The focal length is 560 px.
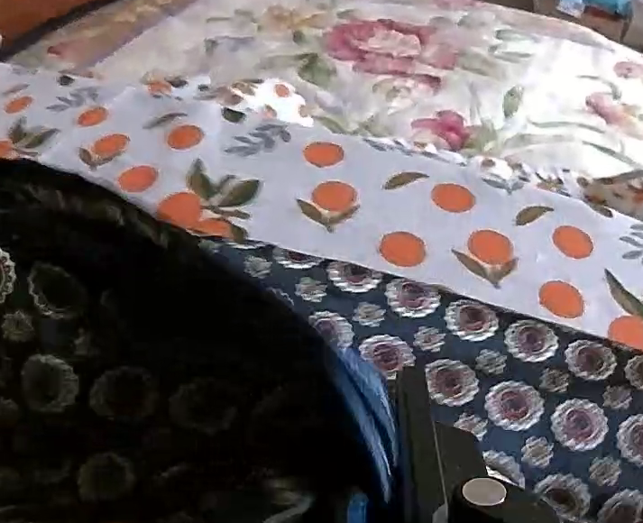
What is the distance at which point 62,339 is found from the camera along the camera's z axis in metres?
0.158

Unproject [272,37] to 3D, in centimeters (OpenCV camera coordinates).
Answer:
(-10.7, -45.6, 108.1)

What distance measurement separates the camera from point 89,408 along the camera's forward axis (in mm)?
155

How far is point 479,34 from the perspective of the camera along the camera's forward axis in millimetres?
1137

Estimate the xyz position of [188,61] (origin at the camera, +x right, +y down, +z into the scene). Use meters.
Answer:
(-0.255, -0.368, 0.978)

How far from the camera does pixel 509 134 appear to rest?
2.856 ft

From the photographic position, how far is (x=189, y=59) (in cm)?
98.5

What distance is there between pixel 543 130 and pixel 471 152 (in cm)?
17.0

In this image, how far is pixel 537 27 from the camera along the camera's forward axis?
117.5 cm

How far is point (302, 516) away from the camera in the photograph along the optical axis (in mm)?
84

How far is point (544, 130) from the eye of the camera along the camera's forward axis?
89.1cm

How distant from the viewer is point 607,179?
783 mm

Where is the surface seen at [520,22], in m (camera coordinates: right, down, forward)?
(0.466, -0.572, 1.190)
